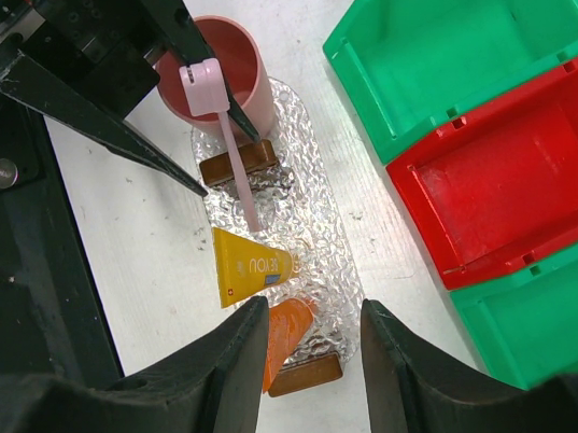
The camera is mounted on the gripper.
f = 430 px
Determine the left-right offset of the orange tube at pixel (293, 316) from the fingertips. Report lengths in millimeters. left by 16 millimeters
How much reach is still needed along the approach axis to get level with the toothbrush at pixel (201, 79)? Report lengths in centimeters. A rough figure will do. approx. 15 centimeters
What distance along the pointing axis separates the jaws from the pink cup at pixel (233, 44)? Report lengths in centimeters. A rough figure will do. approx. 25 centimeters
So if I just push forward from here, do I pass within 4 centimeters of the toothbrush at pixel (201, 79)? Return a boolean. false
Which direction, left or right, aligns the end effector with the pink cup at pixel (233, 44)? left
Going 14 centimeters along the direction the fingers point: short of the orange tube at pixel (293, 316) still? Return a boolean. false
